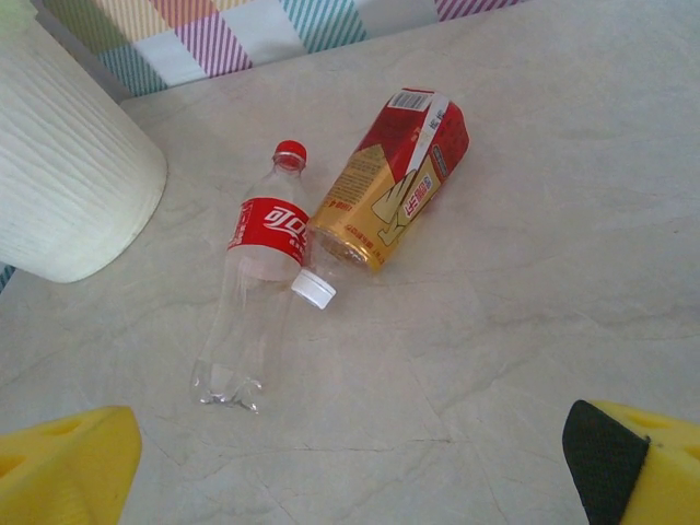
Input: The red-and-gold bottle @ (388, 181) is on the left or the right of the end effector?
Output: right
Input: How far is the red-and-gold bottle @ (388, 181) from where the picture was taken, in centimeters? Number only.
Output: 30.5
Input: am i left of the red-label bottle @ (257, 289)
Output: no
Input: From where this photo was taken, how far away is the red-label bottle @ (257, 289), in centimeters? Number only.
Output: 32.5
